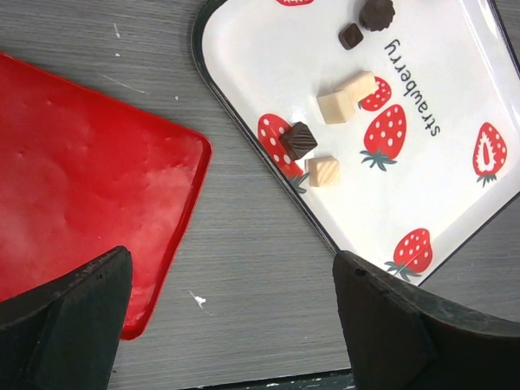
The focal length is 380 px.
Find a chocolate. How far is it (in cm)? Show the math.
Location: (297, 140)
Opposite edges: (285, 149), (311, 132)
Size in the image = sqrt((311 - 285)**2 + (149 - 132)**2) = 31 px
True size ~ 2.7 cm
Distance from the camera = focal length * true size / size in the image = 380 * 2.7 / 31 = 33.1 cm
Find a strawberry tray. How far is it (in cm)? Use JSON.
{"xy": [432, 178], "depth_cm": 39.8}
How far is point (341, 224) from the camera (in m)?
0.382
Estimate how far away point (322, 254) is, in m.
0.389
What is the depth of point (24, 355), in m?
0.075
